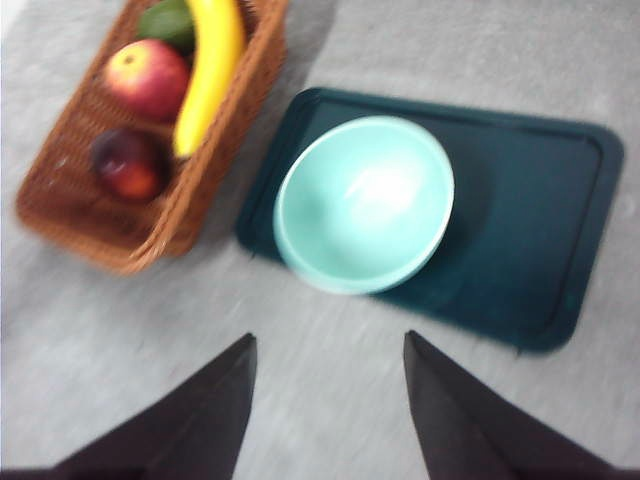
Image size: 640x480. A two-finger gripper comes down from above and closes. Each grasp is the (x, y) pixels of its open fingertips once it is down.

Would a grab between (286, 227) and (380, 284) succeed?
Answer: No

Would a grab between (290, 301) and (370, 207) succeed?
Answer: Yes

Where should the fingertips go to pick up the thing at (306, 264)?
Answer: [[365, 223], [480, 209]]

